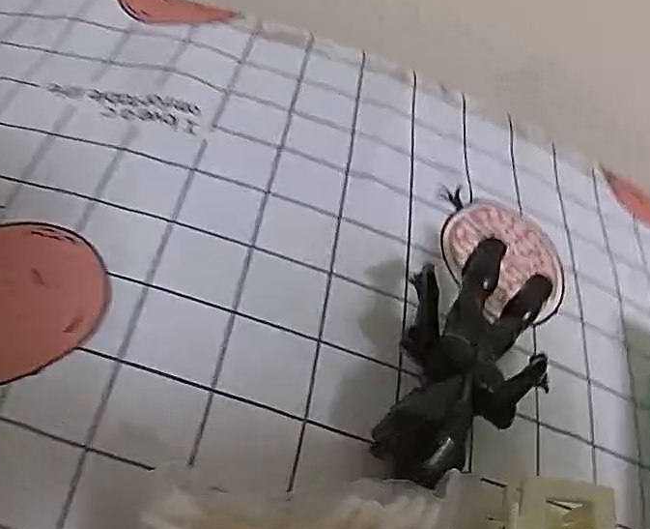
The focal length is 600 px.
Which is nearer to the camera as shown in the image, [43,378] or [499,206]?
[43,378]

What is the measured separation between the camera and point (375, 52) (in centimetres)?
36.4

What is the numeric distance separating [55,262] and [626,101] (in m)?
0.354

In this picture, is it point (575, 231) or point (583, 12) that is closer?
point (575, 231)

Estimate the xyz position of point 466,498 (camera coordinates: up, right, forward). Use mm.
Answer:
(-71, 47, 174)

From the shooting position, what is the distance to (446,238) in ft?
0.803

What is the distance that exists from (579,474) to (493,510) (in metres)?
0.046

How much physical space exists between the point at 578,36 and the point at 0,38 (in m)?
0.320

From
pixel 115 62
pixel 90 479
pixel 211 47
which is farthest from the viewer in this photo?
pixel 211 47

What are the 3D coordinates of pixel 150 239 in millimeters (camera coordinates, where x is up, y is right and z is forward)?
(10, -58, 196)

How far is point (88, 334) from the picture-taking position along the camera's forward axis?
167 millimetres

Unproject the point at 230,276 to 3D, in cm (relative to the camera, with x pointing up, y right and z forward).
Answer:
(-0.4, -3.1, 19.6)

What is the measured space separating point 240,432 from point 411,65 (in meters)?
0.283

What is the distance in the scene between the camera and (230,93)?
26.0cm

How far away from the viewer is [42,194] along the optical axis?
0.194m

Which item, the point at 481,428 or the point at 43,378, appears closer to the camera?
the point at 43,378

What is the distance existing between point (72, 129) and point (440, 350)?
0.530ft

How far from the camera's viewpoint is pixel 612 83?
1.130 feet

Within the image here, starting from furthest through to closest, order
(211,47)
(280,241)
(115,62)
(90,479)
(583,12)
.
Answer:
1. (583,12)
2. (211,47)
3. (115,62)
4. (280,241)
5. (90,479)

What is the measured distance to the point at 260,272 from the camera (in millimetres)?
201

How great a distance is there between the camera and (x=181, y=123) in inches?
9.33

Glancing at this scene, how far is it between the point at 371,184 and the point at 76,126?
122 millimetres

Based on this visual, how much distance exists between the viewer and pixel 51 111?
0.730 feet
